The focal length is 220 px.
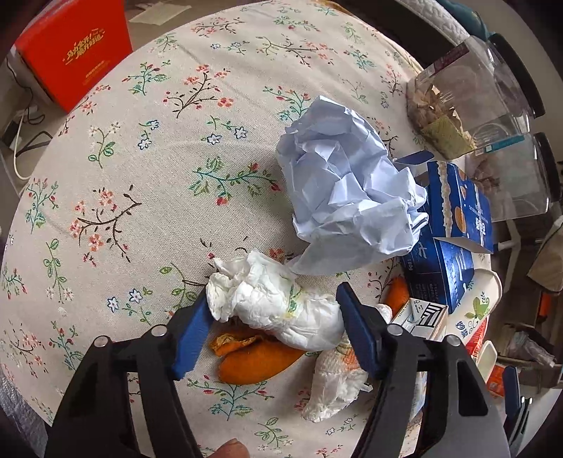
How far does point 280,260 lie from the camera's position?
0.426 feet

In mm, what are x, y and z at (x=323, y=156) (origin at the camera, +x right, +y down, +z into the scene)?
(23, -38, 101)

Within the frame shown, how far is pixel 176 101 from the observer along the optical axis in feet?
0.39

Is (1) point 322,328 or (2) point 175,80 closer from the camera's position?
(1) point 322,328

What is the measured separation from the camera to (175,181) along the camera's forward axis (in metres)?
0.12

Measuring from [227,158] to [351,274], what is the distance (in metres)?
0.11

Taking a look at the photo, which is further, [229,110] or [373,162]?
[229,110]

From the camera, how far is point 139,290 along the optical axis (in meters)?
0.10

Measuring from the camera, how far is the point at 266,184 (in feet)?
0.43

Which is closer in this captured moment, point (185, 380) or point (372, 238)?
point (372, 238)

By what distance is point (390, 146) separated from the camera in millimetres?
161

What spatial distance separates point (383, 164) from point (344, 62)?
15.2 cm

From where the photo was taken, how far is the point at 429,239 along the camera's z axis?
124mm

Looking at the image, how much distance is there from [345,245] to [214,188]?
8.2cm

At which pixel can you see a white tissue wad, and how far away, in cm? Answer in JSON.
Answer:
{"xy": [278, 299], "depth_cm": 9.3}

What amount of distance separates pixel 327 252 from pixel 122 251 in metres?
0.11

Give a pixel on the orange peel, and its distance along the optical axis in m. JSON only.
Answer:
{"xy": [257, 363], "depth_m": 0.101}

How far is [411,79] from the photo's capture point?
18.2 centimetres

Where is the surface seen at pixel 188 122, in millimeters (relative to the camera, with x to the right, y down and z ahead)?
(-59, -73, 121)
